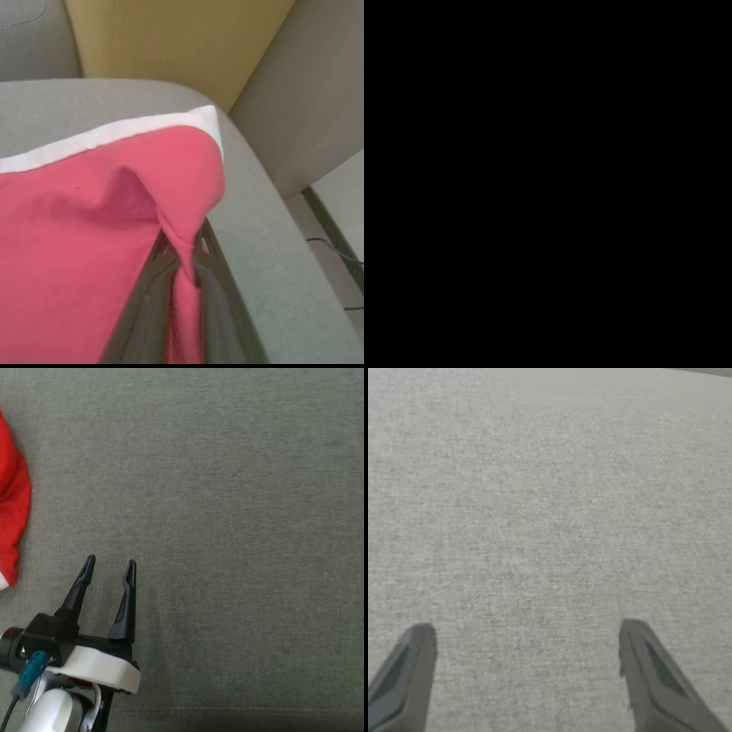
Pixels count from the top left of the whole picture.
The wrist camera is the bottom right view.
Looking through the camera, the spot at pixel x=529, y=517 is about 19 centimeters away.
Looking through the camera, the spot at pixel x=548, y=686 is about 14 centimeters away.
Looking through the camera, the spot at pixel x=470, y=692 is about 13 centimeters away.
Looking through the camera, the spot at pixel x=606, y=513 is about 20 centimeters away.
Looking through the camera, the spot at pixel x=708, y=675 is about 15 centimeters away.
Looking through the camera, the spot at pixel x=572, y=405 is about 27 centimeters away.
